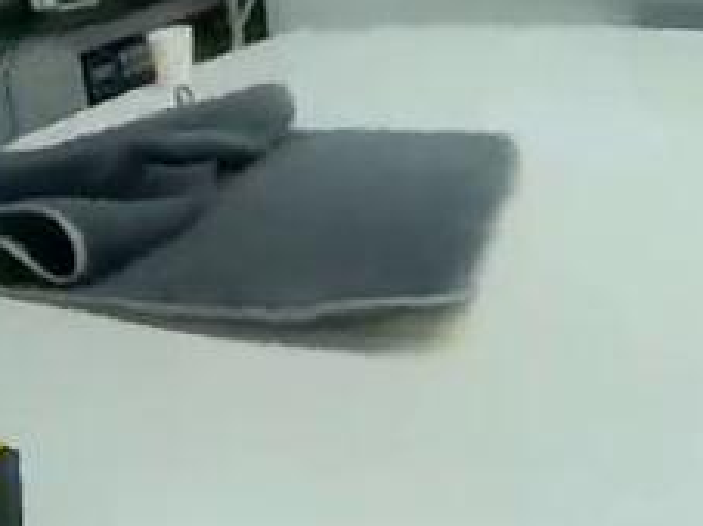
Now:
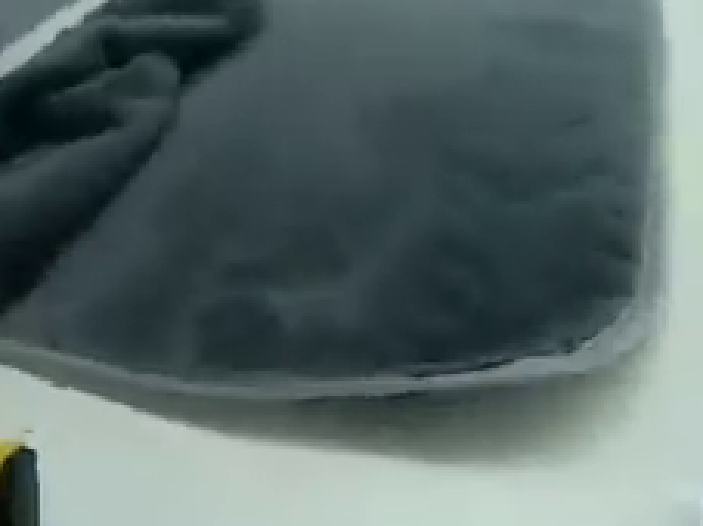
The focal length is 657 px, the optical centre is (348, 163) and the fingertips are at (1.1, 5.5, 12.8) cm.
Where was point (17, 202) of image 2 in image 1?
[118, 219]
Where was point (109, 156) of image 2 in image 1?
[177, 211]
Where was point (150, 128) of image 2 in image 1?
[204, 202]
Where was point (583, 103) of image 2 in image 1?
[454, 217]
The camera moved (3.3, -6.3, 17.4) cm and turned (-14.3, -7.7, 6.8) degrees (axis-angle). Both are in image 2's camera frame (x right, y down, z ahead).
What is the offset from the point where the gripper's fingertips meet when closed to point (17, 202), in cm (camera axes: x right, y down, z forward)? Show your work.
In image 1: (118, 219)
Lens distortion: too large to triangulate
Depth by eye ≈ 24.8 cm
Right of the camera ≈ -13.8 cm
Down from the camera ≈ 1.6 cm
From the fingertips = (right, down, depth) − fingertips = (-13.8, 1.6, 24.8) − (1.1, 5.5, 12.8) = (-14.9, -3.9, 12.0) cm
Would the fingertips close on that exact spot? no
